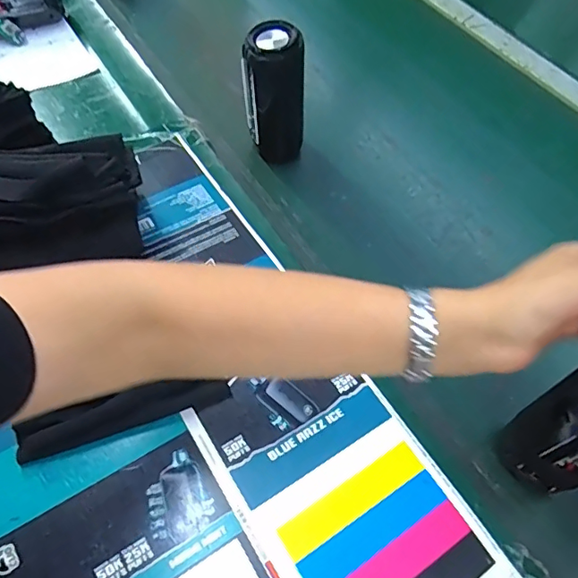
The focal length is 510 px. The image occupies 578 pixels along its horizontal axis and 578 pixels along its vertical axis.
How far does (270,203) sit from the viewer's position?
1.884 feet

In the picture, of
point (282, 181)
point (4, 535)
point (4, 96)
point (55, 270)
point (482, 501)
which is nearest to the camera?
point (55, 270)

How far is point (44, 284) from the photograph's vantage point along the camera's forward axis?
10.30 inches

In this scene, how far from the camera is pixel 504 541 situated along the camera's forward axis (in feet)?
1.280

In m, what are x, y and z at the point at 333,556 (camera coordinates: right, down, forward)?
(0.033, 0.196, 0.373)

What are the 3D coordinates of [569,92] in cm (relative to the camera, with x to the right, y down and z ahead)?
(39.3, -27.5, 71.1)

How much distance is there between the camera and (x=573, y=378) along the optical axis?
0.340 metres

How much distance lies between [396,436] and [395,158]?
35.1cm

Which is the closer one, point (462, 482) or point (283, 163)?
point (462, 482)

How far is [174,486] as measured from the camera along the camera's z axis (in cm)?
39.6

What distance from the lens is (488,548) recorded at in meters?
0.384

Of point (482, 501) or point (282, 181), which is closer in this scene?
point (482, 501)

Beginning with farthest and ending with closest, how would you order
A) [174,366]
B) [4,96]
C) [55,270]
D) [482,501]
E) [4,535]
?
[4,96] > [482,501] > [4,535] > [174,366] > [55,270]

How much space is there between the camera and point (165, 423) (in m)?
0.422

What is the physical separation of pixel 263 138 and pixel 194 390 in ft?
1.000

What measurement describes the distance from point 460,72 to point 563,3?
647 millimetres

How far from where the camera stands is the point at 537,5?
3.816 ft

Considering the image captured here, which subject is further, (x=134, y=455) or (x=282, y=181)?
(x=282, y=181)

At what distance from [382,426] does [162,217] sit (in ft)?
1.014

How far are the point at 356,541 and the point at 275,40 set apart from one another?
458mm

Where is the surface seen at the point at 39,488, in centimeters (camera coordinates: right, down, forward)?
(-19.0, 15.3, 38.7)

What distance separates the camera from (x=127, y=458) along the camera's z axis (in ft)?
1.330

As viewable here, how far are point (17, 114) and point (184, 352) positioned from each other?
1.167 feet
